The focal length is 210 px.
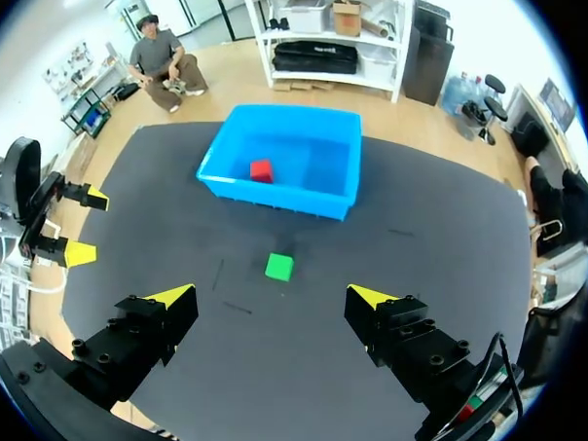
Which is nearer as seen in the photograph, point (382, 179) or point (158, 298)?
point (158, 298)

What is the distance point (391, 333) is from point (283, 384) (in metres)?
0.248

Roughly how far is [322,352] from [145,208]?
0.419 metres

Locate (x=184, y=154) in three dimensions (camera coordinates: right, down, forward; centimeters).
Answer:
(-24.0, -14.7, 39.4)

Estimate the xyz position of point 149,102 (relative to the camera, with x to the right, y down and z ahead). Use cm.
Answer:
(-187.5, -156.8, 188.8)

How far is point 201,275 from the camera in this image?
29.1 centimetres

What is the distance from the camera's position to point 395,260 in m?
0.276

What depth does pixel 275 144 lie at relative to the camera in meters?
0.368

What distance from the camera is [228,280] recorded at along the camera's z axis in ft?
0.940

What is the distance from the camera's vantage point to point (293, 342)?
247 millimetres

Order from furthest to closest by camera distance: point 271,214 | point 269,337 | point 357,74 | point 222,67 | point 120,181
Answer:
point 222,67, point 357,74, point 120,181, point 271,214, point 269,337

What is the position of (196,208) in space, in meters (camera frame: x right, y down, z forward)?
(-0.173, -0.020, 0.337)

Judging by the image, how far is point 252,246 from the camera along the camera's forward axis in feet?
0.996

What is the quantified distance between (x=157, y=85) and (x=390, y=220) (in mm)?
2025

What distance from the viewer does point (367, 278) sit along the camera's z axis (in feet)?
0.888

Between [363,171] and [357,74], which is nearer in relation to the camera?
[363,171]

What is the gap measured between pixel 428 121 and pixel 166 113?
254.0 cm

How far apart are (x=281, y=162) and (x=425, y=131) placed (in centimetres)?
152.4

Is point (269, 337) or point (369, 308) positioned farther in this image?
point (269, 337)

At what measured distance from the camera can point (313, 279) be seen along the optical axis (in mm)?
278

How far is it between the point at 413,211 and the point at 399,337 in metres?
0.290

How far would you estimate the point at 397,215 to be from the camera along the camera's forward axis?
11.82 inches

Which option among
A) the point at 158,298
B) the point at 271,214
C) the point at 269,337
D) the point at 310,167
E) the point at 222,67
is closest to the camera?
the point at 158,298
